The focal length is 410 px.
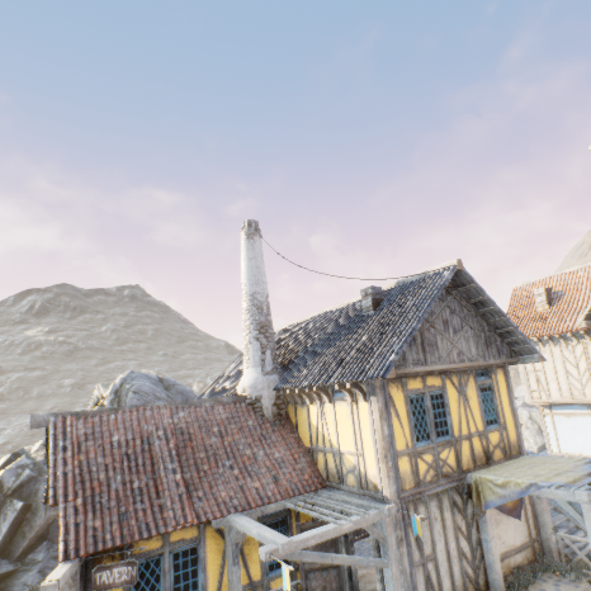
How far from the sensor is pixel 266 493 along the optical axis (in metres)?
10.9

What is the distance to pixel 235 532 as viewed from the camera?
9910 millimetres

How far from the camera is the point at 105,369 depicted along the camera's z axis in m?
77.9

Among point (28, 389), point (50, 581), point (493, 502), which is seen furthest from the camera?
point (28, 389)

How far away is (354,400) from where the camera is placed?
35.3 ft

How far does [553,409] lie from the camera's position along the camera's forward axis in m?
18.2

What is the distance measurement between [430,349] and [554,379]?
10523 millimetres

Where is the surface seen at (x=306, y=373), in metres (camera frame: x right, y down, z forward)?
(0.37, 2.45, 12.49)

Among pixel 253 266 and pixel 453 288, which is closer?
pixel 453 288

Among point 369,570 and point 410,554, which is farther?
point 369,570

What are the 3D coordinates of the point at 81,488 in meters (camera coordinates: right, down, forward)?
(-4.91, 4.51, 9.57)

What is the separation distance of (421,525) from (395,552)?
3.38 feet

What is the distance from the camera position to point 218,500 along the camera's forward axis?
34.2 feet

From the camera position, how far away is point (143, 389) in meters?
19.0

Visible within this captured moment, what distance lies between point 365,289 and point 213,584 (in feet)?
29.7

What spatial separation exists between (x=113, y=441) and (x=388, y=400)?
729cm

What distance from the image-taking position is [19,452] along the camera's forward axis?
17647mm

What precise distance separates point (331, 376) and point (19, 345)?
88778 mm

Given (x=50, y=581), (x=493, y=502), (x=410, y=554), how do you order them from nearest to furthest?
(x=50, y=581), (x=410, y=554), (x=493, y=502)

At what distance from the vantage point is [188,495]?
10321mm

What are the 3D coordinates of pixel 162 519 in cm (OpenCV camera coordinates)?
(-308, 528, 959)

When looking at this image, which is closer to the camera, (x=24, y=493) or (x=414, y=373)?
(x=414, y=373)

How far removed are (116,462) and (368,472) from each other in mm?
6415
